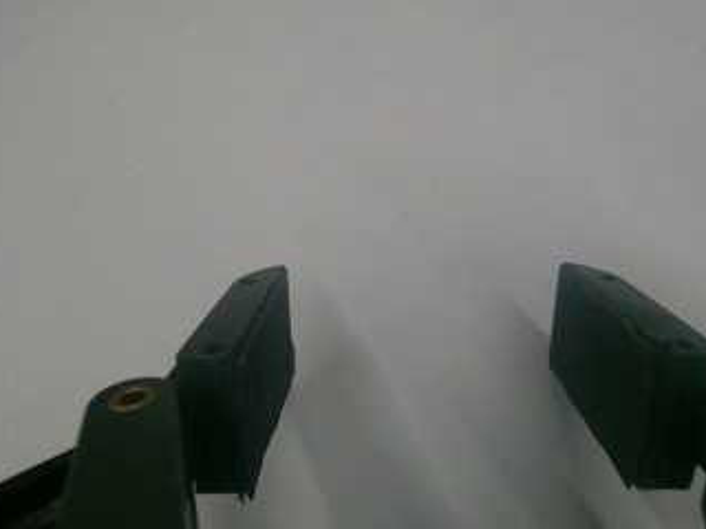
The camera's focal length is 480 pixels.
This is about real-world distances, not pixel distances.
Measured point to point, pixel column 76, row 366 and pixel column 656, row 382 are 12.6 cm apart.
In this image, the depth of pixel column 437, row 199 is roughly 13.2 cm.
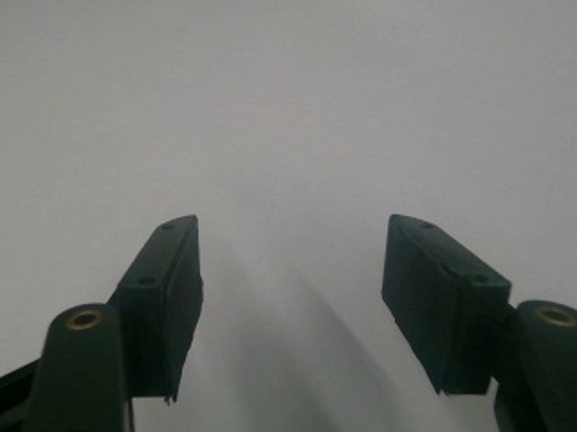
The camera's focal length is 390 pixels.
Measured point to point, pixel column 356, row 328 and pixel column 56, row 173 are 13.1 cm apart.
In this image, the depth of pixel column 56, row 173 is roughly 15.4 cm.
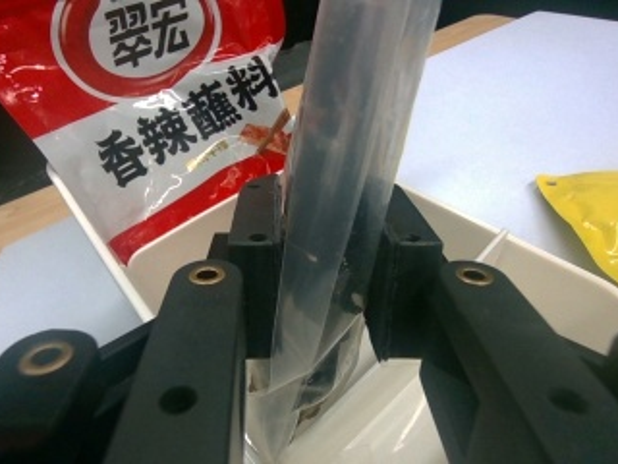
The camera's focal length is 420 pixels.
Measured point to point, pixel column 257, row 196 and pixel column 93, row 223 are 12.6 cm apart.
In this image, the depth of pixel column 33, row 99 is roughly 18.1 cm.
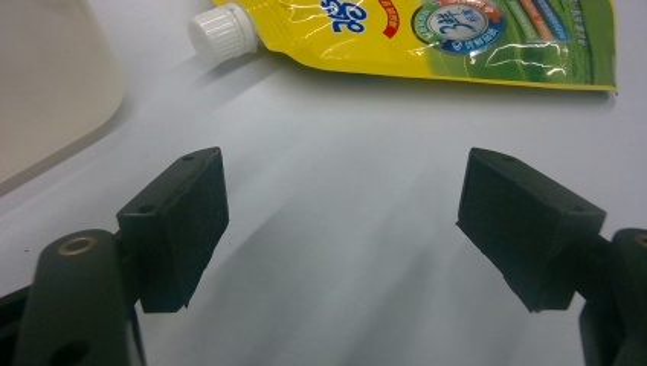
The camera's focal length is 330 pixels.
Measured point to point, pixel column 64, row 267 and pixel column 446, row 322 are 9.8 cm apart.
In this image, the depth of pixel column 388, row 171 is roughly 12.9 cm.
